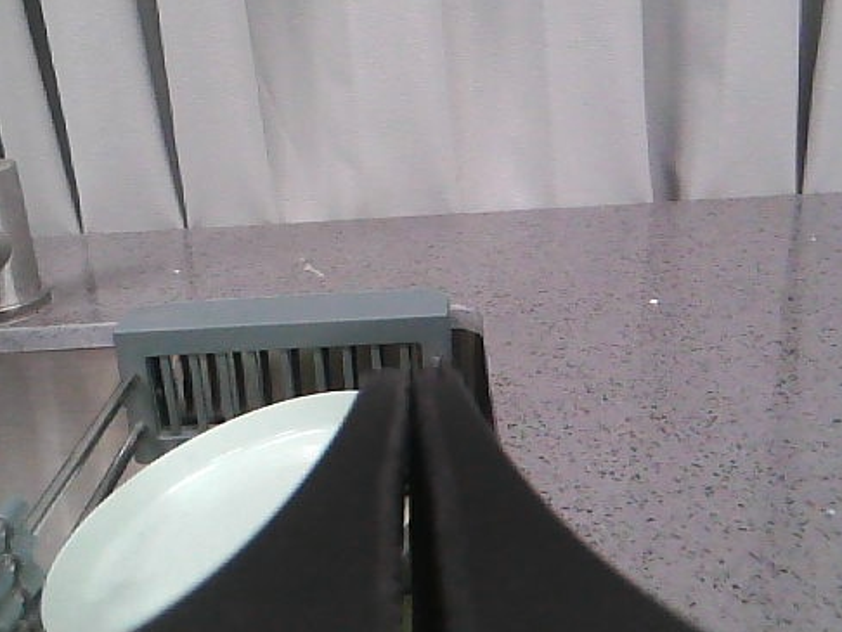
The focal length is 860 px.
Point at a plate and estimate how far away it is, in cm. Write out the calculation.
Position in the image: (193, 508)
Edges: (44, 624), (344, 392)
Apparent span = √((344 - 44)² + (624 - 392)²) = 379 px
Actual span ≈ 17.3 cm
Depth = focal length · actual span / apparent span = 860 · 17.3 / 379 = 39.3 cm
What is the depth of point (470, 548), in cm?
7.5
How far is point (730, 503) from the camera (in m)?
0.32
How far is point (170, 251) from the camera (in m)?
0.62
